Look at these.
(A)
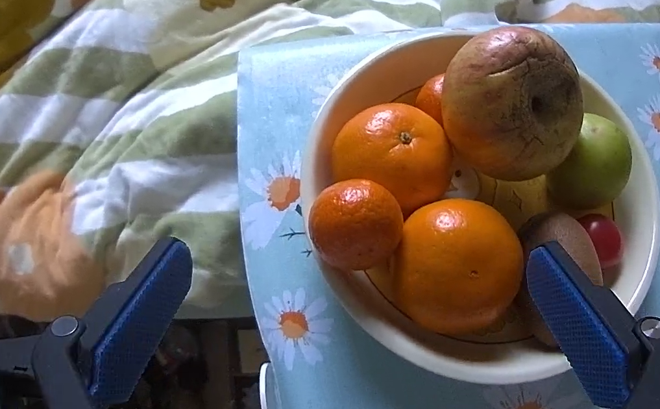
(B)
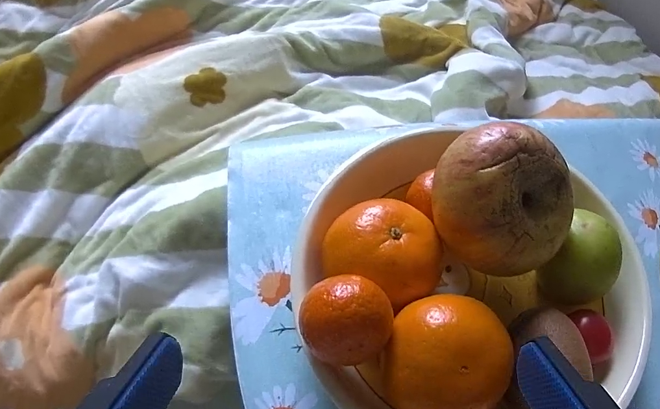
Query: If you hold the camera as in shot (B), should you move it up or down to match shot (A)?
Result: Down
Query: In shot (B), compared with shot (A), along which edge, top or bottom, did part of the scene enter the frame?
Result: Top
